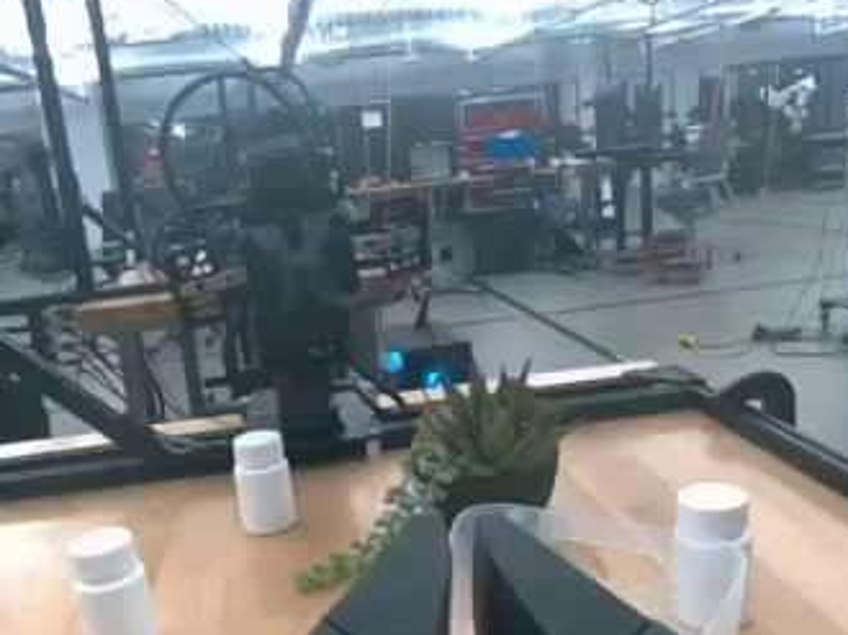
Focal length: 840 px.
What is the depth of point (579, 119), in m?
4.573
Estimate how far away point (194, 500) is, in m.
0.706
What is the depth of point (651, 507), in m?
0.595
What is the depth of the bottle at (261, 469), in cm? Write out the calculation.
Actual span ≈ 7.5 cm
Edge pixels: (256, 433), (270, 532)
Apparent span = √((270 − 256)² + (532 − 433)²) = 100 px
Depth = focal length × actual span ÷ apparent span = 840 × 7.5 ÷ 100 = 63.0 cm
